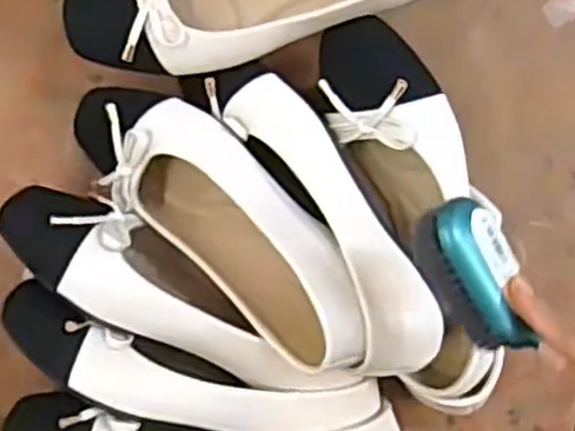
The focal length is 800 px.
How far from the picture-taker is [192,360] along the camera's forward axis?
0.54m

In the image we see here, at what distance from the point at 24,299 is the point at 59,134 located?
0.418 feet

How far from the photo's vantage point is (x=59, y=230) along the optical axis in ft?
1.69

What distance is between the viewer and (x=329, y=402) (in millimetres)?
546

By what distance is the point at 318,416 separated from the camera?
0.54 metres

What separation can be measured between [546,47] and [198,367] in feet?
1.14

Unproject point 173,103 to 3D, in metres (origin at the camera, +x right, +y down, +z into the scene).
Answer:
(-0.074, -0.075, 0.532)

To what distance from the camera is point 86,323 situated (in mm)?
529

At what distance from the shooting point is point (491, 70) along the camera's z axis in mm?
595

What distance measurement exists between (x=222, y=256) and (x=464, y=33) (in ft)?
0.80

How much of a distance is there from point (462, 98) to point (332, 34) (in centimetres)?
13.5

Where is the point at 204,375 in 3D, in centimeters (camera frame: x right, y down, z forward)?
(-5.2, 10.1, 53.9)

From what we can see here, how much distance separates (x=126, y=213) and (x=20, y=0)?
0.18 m

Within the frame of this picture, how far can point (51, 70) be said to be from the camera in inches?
23.42

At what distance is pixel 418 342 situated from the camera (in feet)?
1.62

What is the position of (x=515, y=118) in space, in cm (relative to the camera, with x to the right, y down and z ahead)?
(17.5, -7.5, 60.0)

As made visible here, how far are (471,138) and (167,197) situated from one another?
9.00 inches

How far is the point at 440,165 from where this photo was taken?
0.50 metres
